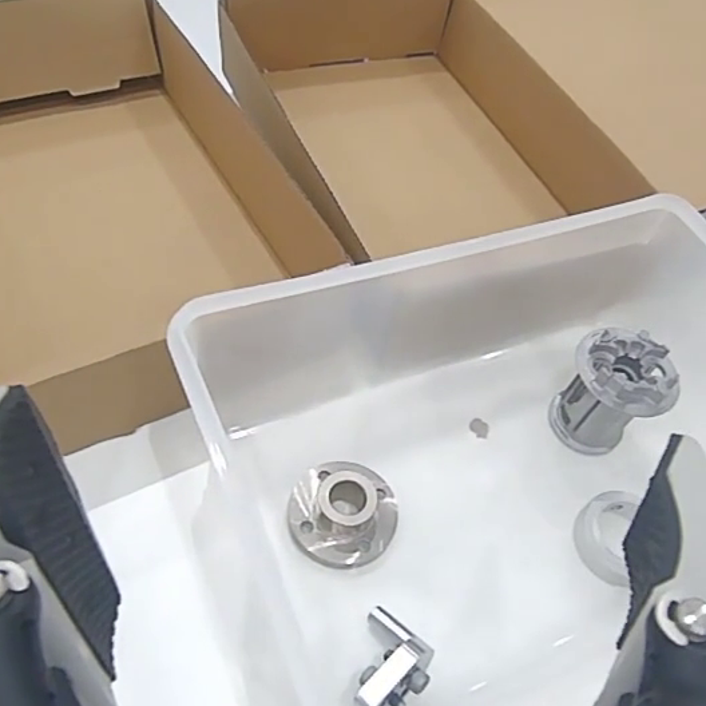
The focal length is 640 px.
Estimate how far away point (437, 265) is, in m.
0.320
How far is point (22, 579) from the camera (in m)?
0.086
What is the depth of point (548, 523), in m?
0.346
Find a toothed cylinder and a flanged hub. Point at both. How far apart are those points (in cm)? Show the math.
Toothed cylinder: at (614, 387), depth ≈ 33.6 cm
Flanged hub: at (344, 514), depth ≈ 33.3 cm
Gap in the image plane ≈ 15.7 cm
Depth gap = 33.6 - 33.3 = 0.3 cm
Total distance = √(gap in the image plane² + depth gap²) = √(15.7² + 0.3²) = 15.7 cm
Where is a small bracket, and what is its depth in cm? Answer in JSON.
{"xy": [389, 682], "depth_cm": 27.6}
